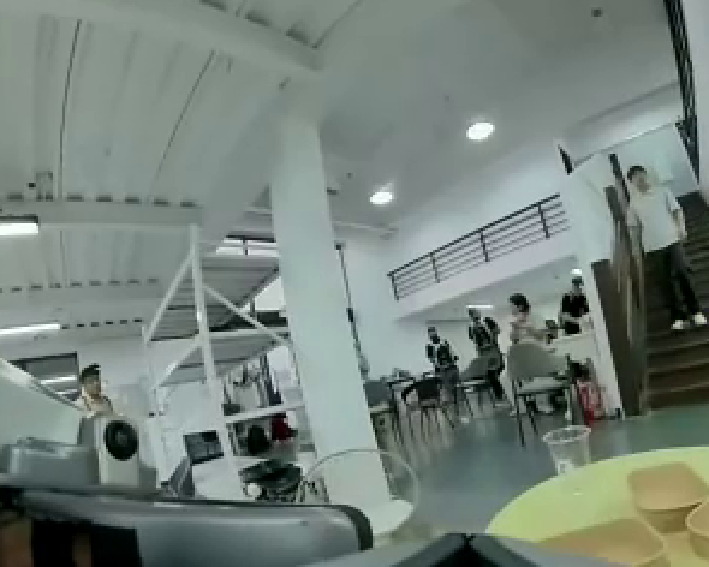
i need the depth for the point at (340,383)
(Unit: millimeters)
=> 1886 millimeters from the camera.
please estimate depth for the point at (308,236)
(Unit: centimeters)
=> Looks like 211.2 centimeters.
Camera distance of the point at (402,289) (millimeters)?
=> That's 8311 millimeters.
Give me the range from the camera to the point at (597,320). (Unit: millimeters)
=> 2401 millimeters, roughly.
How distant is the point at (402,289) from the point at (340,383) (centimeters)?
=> About 654.1 centimeters.
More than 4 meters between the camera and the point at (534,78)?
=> Yes.
